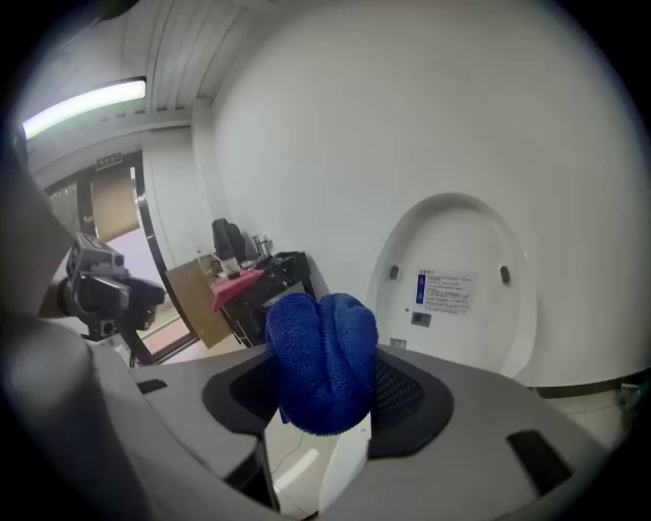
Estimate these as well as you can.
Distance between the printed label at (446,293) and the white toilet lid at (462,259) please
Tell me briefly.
About 95mm apart.

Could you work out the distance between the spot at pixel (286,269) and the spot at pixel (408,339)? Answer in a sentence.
They're about 581mm apart.

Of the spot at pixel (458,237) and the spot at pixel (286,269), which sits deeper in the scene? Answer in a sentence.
The spot at pixel (286,269) is more distant.

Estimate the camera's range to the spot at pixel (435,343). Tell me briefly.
369mm from the camera.

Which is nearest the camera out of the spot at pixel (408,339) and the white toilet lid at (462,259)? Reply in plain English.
The white toilet lid at (462,259), by the look of it.

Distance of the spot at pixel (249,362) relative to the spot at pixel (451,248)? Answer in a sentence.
The distance is about 416mm.

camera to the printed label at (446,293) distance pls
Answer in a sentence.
I'd estimate 331mm.

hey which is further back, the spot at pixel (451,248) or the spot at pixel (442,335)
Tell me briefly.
The spot at pixel (442,335), I'd say.

